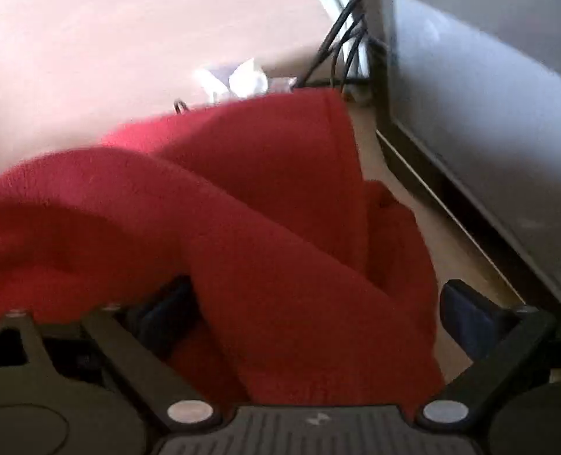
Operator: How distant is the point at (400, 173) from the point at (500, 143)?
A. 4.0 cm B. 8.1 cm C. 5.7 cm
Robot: B
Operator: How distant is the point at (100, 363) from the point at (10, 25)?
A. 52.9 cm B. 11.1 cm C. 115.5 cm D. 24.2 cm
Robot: D
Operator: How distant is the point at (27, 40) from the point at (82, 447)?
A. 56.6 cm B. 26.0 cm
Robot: B
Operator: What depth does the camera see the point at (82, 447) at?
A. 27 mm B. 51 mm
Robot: B
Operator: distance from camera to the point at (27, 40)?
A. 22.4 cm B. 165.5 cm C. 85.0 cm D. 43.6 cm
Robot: A
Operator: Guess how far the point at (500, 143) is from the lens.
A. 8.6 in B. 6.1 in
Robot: B
